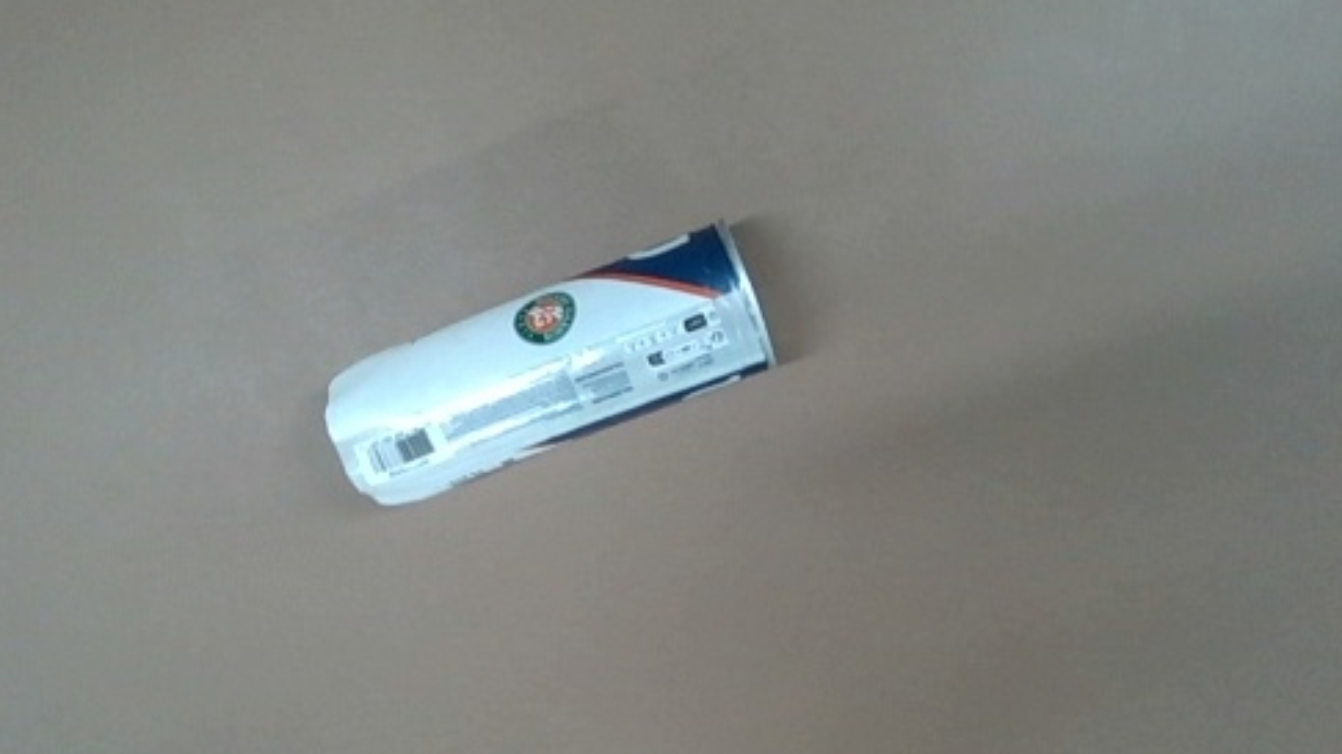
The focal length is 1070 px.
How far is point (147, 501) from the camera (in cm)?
58.4
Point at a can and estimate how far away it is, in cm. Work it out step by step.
Position in the image: (650, 330)
Edge pixels: (337, 449), (752, 291)
Apparent size = sqrt((752 - 337)^2 + (449 - 291)^2) = 444 px
Actual size: about 20.7 cm
Depth = focal length * actual size / apparent size = 1070 * 20.7 / 444 = 49.9 cm
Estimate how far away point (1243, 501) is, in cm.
55.7
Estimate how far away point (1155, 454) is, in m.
0.56
